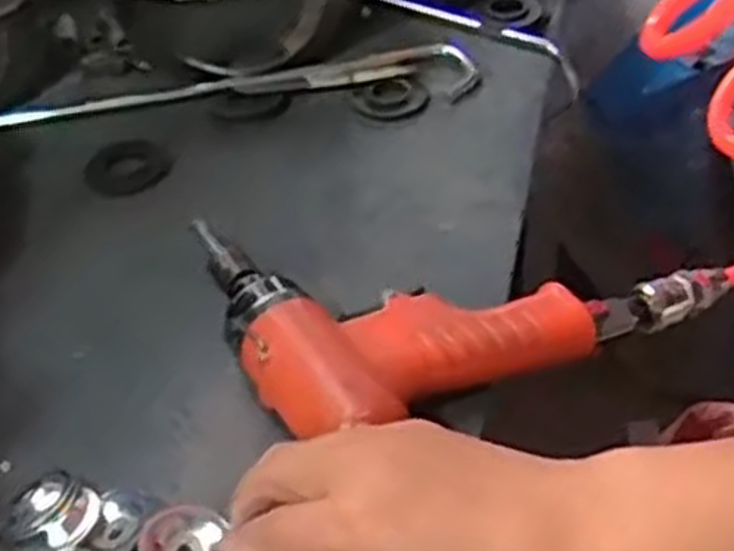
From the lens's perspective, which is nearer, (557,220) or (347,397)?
(347,397)

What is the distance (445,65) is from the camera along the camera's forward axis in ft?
2.15

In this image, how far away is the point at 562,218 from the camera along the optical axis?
1098mm

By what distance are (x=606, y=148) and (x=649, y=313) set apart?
20.24 inches

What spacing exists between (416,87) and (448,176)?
92 millimetres

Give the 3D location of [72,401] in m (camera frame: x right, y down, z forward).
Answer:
(-0.131, 0.057, 0.477)

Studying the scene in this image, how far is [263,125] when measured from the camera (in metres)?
0.62

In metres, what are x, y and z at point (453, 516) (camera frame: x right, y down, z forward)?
(0.027, 0.075, 0.321)

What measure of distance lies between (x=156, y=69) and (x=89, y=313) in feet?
0.73

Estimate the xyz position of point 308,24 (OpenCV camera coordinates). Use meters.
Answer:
(-0.035, -0.153, 0.655)

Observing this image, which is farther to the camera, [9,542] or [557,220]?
[557,220]

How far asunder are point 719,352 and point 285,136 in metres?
0.80

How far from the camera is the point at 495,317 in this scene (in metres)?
0.45

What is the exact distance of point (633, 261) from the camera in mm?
1079

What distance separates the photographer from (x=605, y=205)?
102.7cm

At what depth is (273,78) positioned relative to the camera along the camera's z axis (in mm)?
659

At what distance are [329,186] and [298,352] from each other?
16.6 cm

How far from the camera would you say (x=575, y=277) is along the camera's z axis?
3.888 feet

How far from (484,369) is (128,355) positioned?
16.6 centimetres

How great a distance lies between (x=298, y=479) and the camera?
0.35 meters
